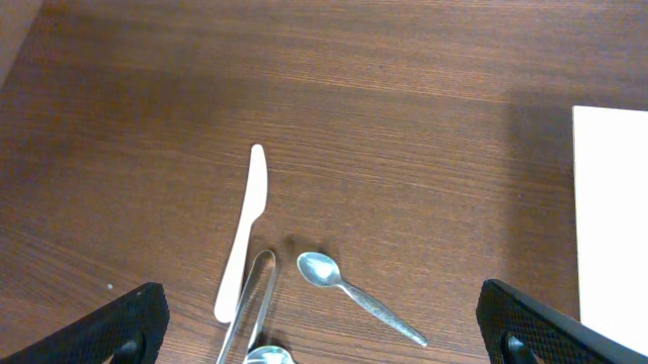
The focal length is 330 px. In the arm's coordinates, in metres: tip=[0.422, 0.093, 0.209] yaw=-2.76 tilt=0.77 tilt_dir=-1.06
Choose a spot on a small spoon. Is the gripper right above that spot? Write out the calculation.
Small spoon: at (318, 267)
Where the gripper would land: (353, 289)
Offset right in the image ≈ -0.032 m
Offset up in the image ≈ 0.019 m
Image right, in the arm's axes = (cos(yaw), sin(yaw)) = (cos(-2.76), sin(-2.76)) = (-0.928, -0.372)
Image up, in the arm's axes = (-sin(yaw), cos(yaw)) = (0.372, -0.928)
Move = offset right × image right + offset up × image up = -0.032 × (-0.928, -0.372) + 0.019 × (0.372, -0.928) = (0.037, -0.006) m
Goal = tip + move = (0.422, 0.093) + (0.037, -0.006) = (0.459, 0.087) m
Length of the move = √(0.037² + (-0.006)²) = 0.037 m
Lined up (within 0.02 m)? 0.037 ≥ 0.02, so no
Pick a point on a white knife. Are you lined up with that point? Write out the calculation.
White knife: at (255, 197)
Where the gripper would land: (353, 289)
Offset right in the image ≈ -0.099 m
Offset up in the image ≈ 0.089 m
Image right, in the arm's axes = (cos(yaw), sin(yaw)) = (cos(-2.76), sin(-2.76)) = (-0.928, -0.372)
Image up, in the arm's axes = (-sin(yaw), cos(yaw)) = (0.372, -0.928)
Move = offset right × image right + offset up × image up = -0.099 × (-0.928, -0.372) + 0.089 × (0.372, -0.928) = (0.125, -0.046) m
Goal = tip + move = (0.422, 0.093) + (0.125, -0.046) = (0.547, 0.047) m
Length of the move = √(0.125² + (-0.046)²) = 0.133 m
Lined up (within 0.02 m)? 0.133 ≥ 0.02, so no
